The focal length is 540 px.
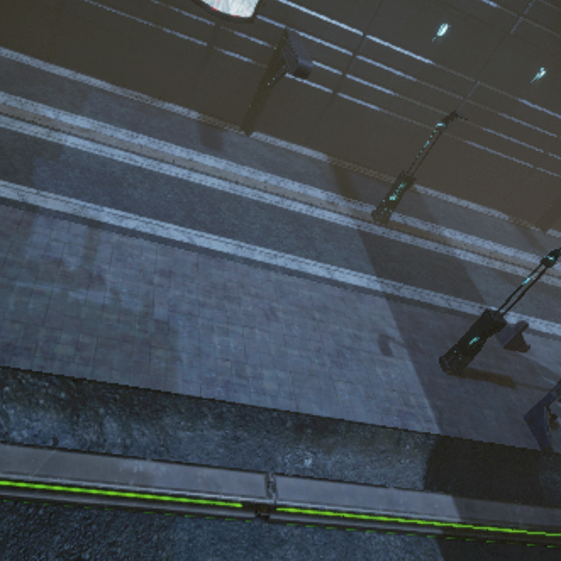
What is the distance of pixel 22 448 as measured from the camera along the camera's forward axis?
10796mm

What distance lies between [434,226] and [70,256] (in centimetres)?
1686

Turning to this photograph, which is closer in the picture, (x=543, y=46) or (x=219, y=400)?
(x=219, y=400)

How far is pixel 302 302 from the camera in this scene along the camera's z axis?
17.0 meters

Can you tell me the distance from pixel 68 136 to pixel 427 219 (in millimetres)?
16151

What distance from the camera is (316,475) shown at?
46.3ft

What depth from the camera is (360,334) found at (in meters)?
17.1

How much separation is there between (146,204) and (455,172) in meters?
17.5

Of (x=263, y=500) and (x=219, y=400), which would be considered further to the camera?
(x=219, y=400)

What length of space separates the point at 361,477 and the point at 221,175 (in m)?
11.3

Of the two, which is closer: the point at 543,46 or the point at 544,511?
the point at 544,511

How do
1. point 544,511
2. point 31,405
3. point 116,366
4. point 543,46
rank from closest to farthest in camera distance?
point 31,405 < point 116,366 < point 544,511 < point 543,46

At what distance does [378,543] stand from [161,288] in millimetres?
8011

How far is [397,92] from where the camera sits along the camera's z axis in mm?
24219

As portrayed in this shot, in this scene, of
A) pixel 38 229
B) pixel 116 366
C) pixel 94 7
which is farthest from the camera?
pixel 94 7

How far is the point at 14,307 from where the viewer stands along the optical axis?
1235 centimetres

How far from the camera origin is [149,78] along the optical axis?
22050mm

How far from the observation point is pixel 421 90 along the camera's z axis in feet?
79.1

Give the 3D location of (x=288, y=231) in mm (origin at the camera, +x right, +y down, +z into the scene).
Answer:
(276, -1903, 19557)

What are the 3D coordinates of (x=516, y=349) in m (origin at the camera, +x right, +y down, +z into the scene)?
(8.33, 2.26, 20.29)

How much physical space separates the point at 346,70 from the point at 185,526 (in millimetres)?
18773

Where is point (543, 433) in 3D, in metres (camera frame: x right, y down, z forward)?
(7.61, 4.24, 17.05)

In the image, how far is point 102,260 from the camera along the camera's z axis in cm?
1456
